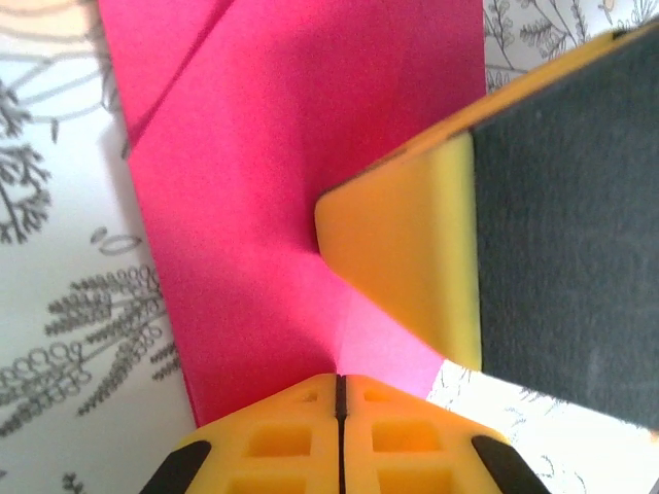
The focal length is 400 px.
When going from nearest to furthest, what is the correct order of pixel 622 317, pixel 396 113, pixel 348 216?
pixel 622 317 < pixel 348 216 < pixel 396 113

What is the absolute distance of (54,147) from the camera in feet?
0.194

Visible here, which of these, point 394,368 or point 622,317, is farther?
point 394,368

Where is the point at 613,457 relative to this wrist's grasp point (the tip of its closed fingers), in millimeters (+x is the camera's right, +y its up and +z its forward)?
(150, -80, 122)

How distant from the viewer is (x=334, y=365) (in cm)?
9.5

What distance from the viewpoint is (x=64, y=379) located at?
64mm

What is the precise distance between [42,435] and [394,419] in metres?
0.058

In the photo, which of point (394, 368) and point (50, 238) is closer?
point (50, 238)

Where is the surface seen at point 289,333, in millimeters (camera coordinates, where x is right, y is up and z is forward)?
(-9, -19, 86)

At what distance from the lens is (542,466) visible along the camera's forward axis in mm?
168

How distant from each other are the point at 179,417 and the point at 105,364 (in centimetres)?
1.8

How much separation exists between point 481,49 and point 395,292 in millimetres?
79

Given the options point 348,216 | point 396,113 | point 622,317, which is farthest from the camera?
point 396,113

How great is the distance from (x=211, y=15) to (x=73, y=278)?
0.049 m

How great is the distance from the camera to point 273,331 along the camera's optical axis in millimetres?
84

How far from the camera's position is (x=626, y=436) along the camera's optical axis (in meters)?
0.223

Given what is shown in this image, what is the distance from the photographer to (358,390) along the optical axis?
0.081 metres

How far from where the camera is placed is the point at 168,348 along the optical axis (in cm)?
7.3

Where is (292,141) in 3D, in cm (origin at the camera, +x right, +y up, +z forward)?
(-0.8, 2.1, 8.0)

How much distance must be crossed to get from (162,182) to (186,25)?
0.026 metres

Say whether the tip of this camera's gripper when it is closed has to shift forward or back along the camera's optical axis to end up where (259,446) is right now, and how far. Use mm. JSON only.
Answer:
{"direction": "back", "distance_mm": 24}

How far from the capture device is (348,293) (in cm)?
9.4

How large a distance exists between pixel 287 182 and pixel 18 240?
1.77 inches

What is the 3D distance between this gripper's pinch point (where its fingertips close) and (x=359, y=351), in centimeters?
1.1

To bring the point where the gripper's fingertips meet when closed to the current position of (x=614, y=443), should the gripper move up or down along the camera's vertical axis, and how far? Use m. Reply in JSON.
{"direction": "down", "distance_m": 0.071}

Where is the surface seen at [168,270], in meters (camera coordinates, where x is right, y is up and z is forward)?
(-0.029, -0.004, 0.070)

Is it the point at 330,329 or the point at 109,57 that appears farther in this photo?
the point at 330,329
